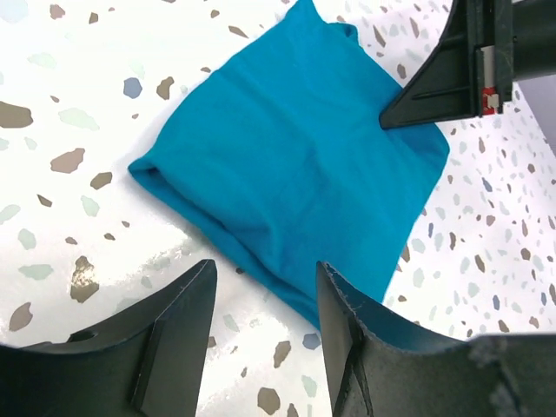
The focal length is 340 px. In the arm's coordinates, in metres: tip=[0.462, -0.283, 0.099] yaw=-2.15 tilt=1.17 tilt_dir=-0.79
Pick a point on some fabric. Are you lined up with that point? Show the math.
Fabric: pixel (274, 156)
Where the gripper would land, going straight down: (211, 281)
Offset right in the image ≈ 0.037 m
Offset up in the image ≈ 0.088 m
Image right, in the arm's axes = (cos(yaw), sin(yaw)) = (cos(-2.15), sin(-2.15)) = (-0.547, -0.837)
Image up, in the arm's axes = (-sin(yaw), cos(yaw)) = (0.837, -0.547)
Move = offset right · image right + offset up · image up = 0.037 · (-0.547, -0.837) + 0.088 · (0.837, -0.547) = (0.053, -0.079) m
Goal = tip + move = (0.462, -0.283) + (0.053, -0.079) = (0.515, -0.362) m
Length of the move = √(0.053² + (-0.079)²) = 0.095 m
Lined up (within 0.02 m)? 0.095 ≥ 0.02, so no
